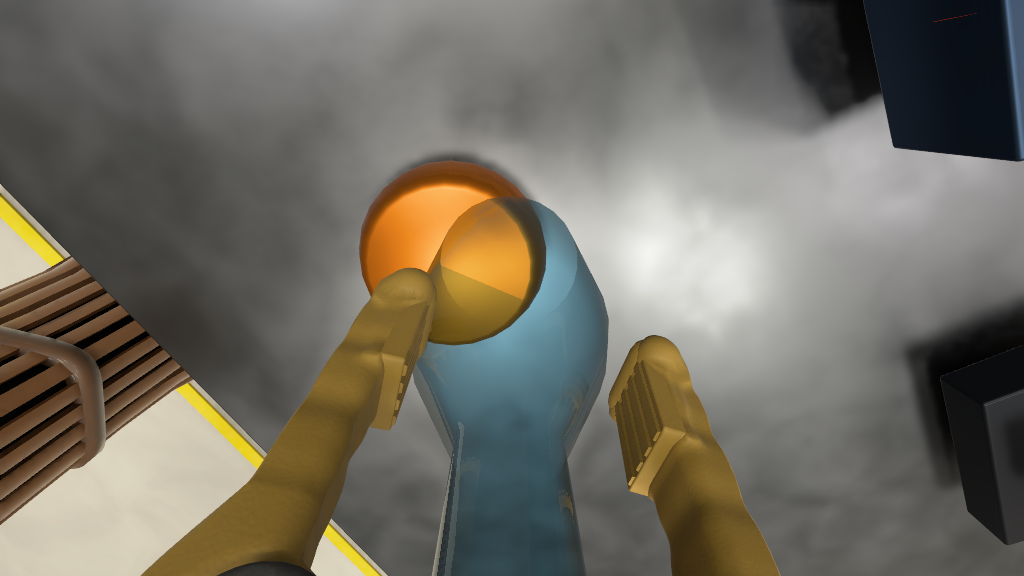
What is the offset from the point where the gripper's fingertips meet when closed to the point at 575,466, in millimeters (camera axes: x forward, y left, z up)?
(203, -45, -120)

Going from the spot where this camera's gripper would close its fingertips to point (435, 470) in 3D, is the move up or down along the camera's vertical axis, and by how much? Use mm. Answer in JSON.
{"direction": "down", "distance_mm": 124}

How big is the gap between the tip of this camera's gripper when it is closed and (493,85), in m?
0.162

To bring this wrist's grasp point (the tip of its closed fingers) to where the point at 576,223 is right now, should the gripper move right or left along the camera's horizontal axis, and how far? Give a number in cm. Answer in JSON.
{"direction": "right", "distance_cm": 3.4}

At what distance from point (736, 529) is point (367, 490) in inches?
13.02

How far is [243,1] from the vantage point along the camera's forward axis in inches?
8.64

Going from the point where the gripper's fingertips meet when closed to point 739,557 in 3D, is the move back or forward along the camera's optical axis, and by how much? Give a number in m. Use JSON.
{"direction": "back", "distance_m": 0.060}

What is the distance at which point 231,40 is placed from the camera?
22.6 cm

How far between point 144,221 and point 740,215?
35.8cm

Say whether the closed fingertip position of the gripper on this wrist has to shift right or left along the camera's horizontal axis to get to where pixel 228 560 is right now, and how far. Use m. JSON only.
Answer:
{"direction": "left", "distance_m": 0.039}

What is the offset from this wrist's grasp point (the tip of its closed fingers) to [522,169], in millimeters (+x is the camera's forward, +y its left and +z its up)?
(116, -1, 86)

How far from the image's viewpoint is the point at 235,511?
5.8 centimetres

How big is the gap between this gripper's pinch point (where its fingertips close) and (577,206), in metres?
0.145

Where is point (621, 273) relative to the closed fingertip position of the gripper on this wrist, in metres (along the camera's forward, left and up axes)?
(0.141, -0.065, 0.027)

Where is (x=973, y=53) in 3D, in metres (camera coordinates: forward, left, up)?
(0.159, -0.169, 0.086)

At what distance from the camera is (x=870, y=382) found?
307 mm

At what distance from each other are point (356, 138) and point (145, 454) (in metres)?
1.833

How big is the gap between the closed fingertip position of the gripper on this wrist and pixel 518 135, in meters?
0.150

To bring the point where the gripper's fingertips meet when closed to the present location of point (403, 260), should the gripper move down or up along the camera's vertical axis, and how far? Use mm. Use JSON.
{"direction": "up", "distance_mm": 33}

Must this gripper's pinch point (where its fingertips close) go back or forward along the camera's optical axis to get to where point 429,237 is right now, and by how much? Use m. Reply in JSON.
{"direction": "forward", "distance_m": 0.101}
